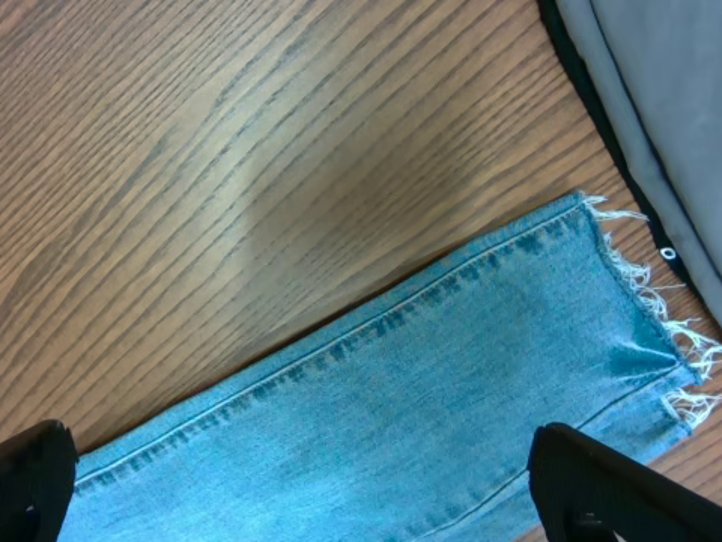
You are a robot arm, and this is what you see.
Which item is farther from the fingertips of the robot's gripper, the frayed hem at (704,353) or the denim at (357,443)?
The frayed hem.

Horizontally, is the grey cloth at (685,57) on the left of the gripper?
No.

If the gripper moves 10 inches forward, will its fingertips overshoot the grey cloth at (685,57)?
Yes.

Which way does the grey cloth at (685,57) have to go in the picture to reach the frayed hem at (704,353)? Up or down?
Down.

